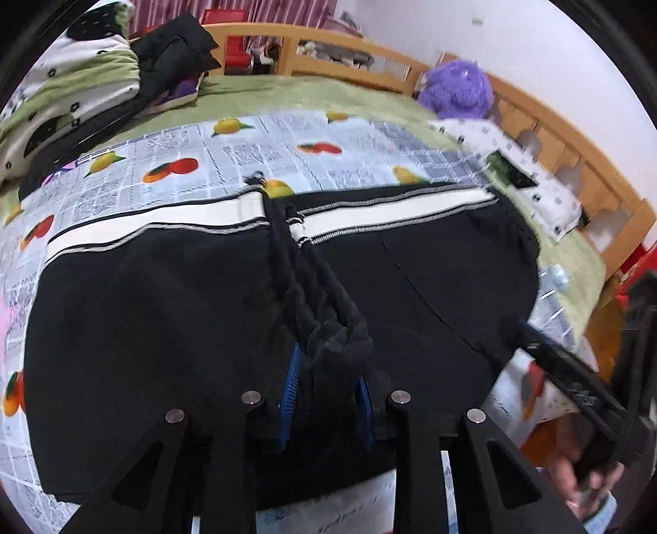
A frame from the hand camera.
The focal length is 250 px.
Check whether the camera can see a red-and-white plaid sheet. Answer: No
Locate the green bed and estimate the distance from the camera (centimeters). Answer: <311, 95>, 63.6 cm
Depth-wise, which is further back, the fruit-printed newspaper-pattern sheet located at <230, 151> or point <439, 247>? Reply in plain English. Answer: The fruit-printed newspaper-pattern sheet located at <230, 151> is farther.
Given 20 cm, is point <304, 466> nearer the camera than that? Answer: Yes
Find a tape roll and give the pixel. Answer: I can't find the tape roll in this picture.
